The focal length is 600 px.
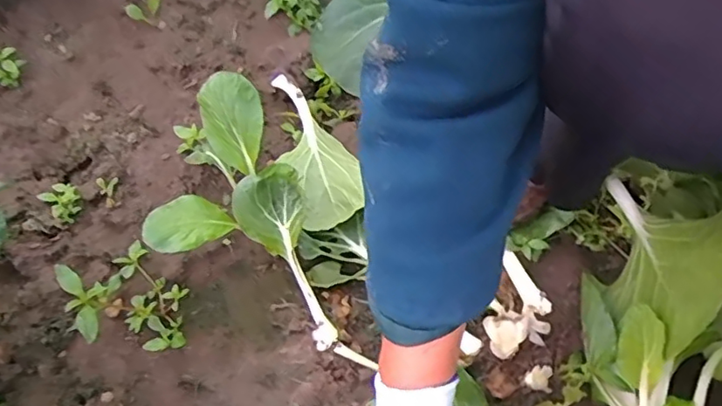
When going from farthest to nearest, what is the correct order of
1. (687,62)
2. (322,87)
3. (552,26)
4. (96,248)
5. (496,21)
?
1. (322,87)
2. (96,248)
3. (496,21)
4. (552,26)
5. (687,62)

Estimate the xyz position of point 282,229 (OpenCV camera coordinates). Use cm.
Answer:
(-6.4, 2.1, 48.8)

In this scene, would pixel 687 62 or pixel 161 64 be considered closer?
pixel 687 62

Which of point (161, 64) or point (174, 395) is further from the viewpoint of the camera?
point (161, 64)

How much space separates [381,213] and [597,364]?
0.246 m

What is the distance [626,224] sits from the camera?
0.510m

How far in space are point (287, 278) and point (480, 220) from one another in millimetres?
255

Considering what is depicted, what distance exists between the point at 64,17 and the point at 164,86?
0.488ft

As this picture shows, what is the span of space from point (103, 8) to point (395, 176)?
51.0 centimetres

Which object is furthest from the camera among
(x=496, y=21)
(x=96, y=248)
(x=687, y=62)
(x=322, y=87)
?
(x=322, y=87)

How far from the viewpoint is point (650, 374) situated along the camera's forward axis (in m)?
0.423

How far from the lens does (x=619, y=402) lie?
450 mm

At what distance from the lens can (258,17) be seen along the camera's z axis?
2.217ft

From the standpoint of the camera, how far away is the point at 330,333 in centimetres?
49.2

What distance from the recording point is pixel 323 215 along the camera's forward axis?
524 mm

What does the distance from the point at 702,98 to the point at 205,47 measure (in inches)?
21.97

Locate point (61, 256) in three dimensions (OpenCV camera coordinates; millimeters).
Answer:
(-262, 46, 528)

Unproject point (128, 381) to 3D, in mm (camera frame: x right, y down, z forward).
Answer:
(-183, 141, 477)

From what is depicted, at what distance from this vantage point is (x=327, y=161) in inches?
21.85

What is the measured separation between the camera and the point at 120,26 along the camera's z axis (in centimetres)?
66.8

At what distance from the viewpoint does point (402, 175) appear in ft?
1.040

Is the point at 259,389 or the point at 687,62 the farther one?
the point at 259,389

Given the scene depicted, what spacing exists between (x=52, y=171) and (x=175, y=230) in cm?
21.2
